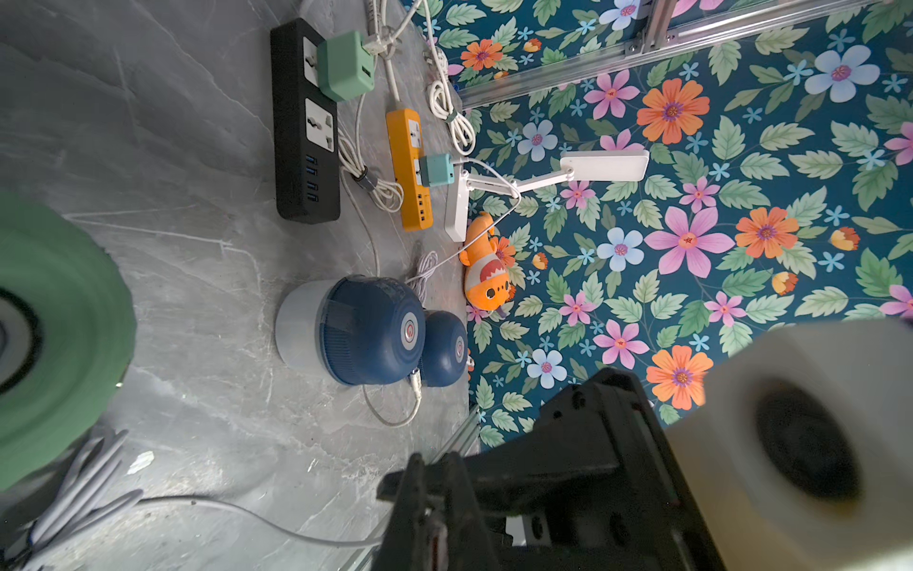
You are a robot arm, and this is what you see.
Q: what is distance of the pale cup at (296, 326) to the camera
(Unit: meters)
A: 0.261
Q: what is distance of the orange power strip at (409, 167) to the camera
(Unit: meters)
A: 0.460
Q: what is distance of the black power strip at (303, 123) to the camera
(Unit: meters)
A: 0.272
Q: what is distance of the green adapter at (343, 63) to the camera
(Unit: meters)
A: 0.275
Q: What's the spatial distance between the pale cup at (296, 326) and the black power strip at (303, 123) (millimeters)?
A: 160
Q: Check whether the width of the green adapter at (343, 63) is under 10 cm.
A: yep
